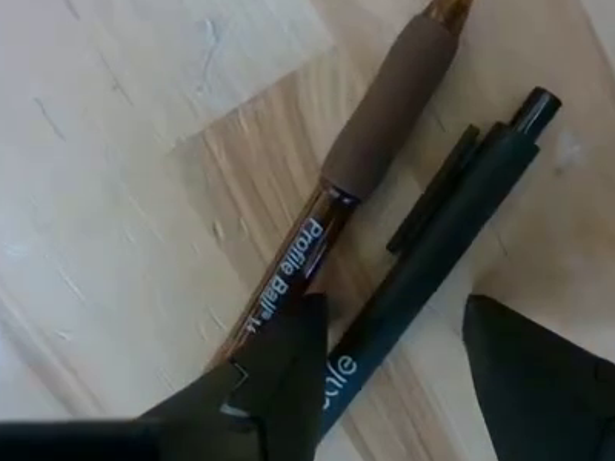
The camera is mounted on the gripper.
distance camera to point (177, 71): 0.10 m.
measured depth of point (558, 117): 0.09 m.
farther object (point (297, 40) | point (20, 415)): Point (20, 415).
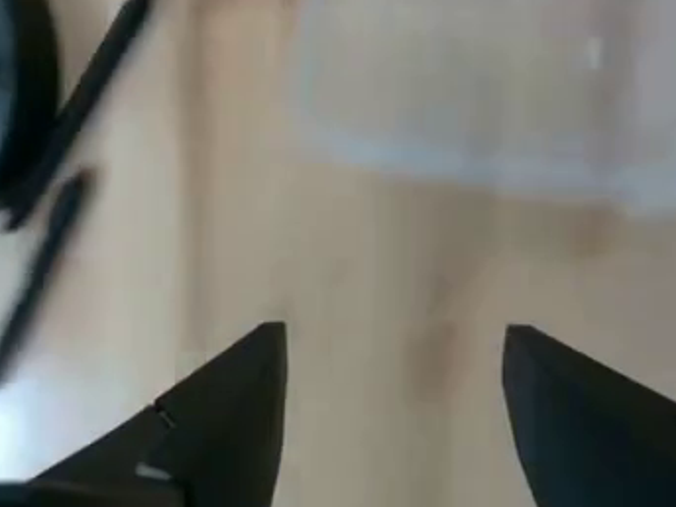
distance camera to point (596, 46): 0.22 m.
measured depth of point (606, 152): 0.22 m.
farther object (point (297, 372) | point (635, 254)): Point (297, 372).
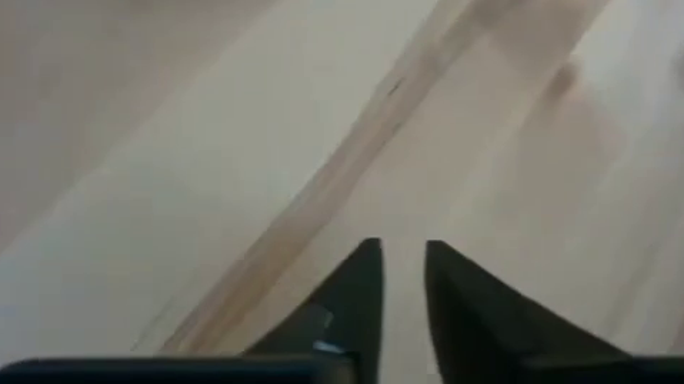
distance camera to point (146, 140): 0.13 m.
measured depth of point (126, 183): 0.13 m.
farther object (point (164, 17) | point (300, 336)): Point (164, 17).
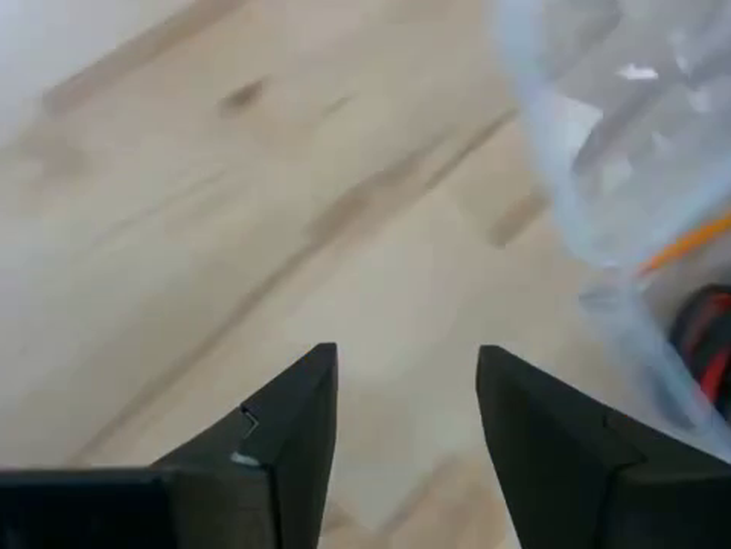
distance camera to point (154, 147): 0.21 m.
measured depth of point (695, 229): 0.27 m.
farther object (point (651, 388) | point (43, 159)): Point (651, 388).
